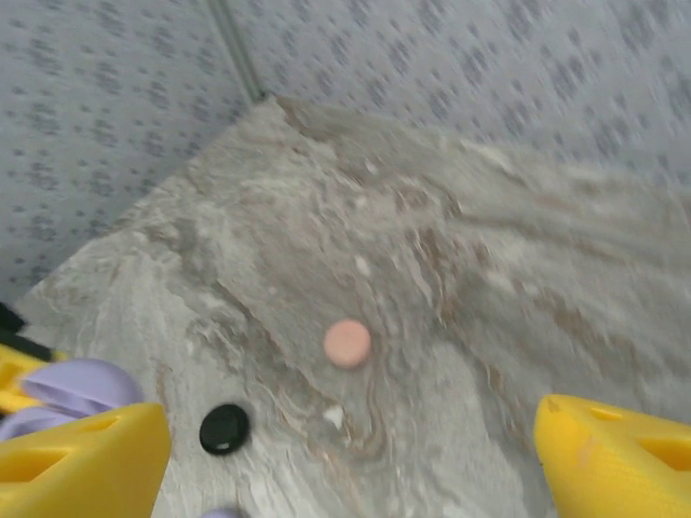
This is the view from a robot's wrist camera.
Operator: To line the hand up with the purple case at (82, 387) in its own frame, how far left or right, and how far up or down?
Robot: Left: 3.7 inches, down: 1.3 inches
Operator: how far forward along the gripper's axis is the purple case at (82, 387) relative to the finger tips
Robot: 1.8 inches
